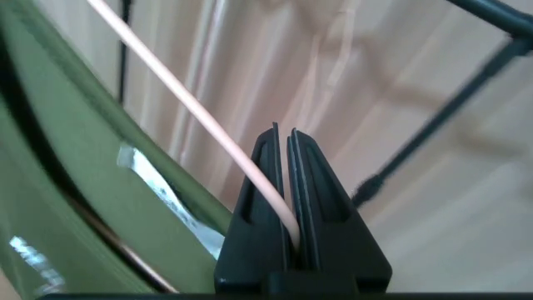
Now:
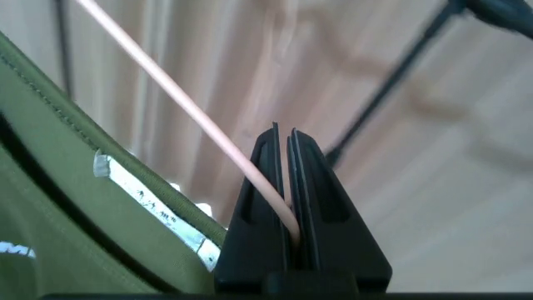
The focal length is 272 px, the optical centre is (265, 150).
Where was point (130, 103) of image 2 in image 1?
[172, 115]
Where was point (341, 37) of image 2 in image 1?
[388, 66]
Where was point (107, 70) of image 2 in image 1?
[155, 83]
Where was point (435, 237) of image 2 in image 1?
[477, 280]
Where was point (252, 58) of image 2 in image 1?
[295, 81]
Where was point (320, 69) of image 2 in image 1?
[363, 95]
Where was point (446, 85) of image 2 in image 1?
[500, 120]
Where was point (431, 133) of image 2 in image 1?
[479, 169]
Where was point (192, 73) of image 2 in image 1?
[235, 91]
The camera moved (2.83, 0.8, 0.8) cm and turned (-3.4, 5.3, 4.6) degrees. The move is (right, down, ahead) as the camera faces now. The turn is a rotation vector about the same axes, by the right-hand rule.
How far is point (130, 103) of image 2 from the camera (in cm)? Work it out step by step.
In image 1: (172, 115)
Lens distortion: small
With the camera's turn undone = (172, 115) rotated by (3.4, -5.3, -4.6) degrees = (139, 106)
Shift in x = 139 − 130 = 9 px, too small to triangulate
Depth ≈ 89.8 cm
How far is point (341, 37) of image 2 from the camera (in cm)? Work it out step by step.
In image 1: (388, 66)
Lens distortion: small
With the camera's turn undone = (388, 66) rotated by (3.4, -5.3, -4.6) degrees = (354, 43)
Shift in x = 354 − 341 = 13 px
Pixels from centre = 354 − 265 = 89 px
Depth = (focal length × move right − pixels from centre × move ahead) / shift = (272 × 2.83 − 89 × 0.8) / 13 = (769.76 − 71.2) / 13 = 698.56 / 13 = 53.7 cm
